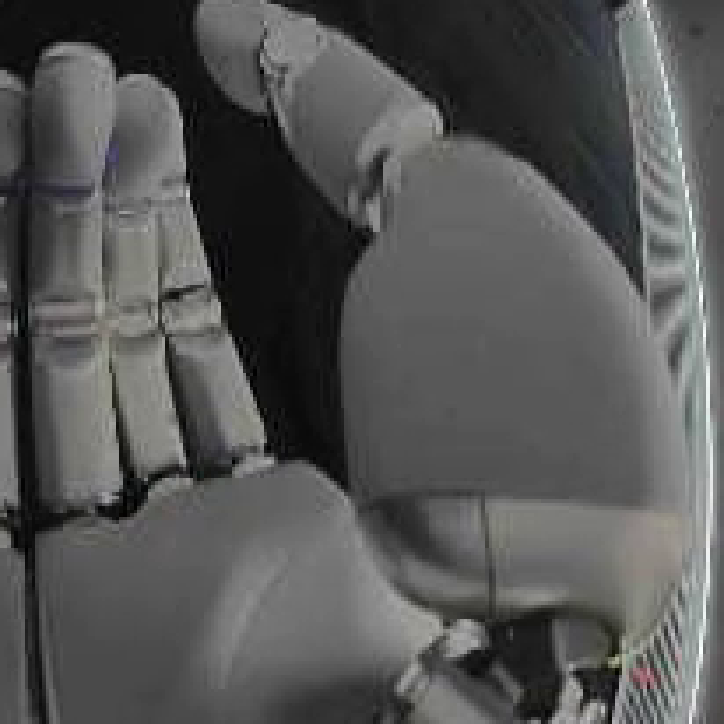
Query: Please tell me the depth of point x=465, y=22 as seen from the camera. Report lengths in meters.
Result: About 1.154 meters.
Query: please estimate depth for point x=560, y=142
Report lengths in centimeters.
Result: About 134.5 centimeters.
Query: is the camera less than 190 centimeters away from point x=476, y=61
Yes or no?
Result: Yes.
